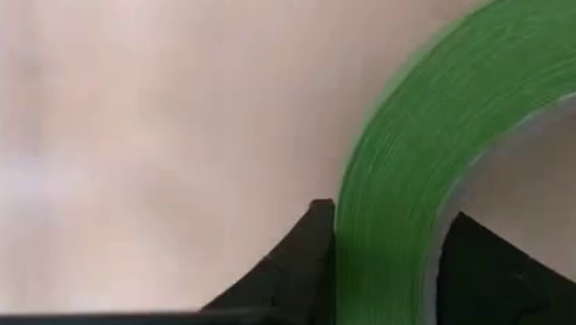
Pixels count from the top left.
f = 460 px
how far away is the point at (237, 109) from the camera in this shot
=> Maybe 0.125 meters.
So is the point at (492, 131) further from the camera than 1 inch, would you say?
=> Yes.
